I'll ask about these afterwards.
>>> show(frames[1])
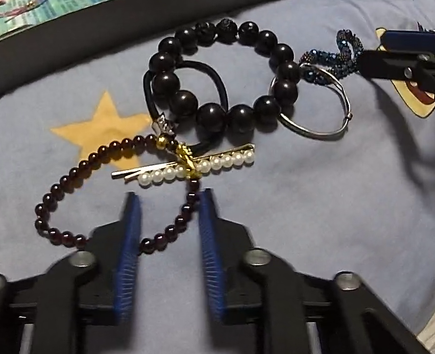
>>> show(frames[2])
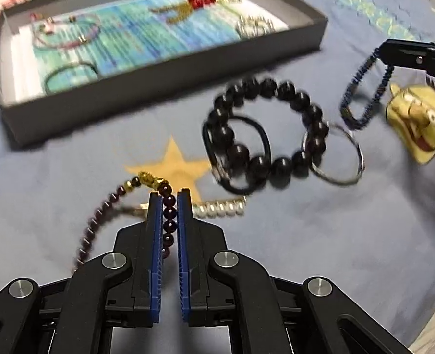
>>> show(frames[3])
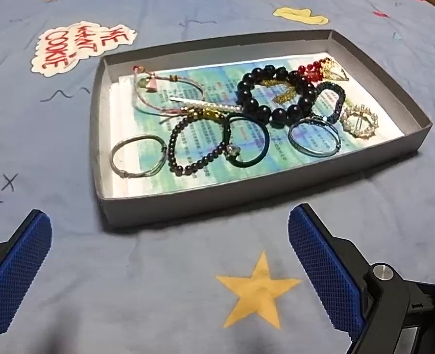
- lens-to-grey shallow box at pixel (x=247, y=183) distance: 19.6 cm
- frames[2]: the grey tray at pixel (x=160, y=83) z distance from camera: 19.8 cm
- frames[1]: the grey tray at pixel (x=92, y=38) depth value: 15.2 cm
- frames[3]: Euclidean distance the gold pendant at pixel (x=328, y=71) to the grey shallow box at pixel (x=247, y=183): 21.9 cm
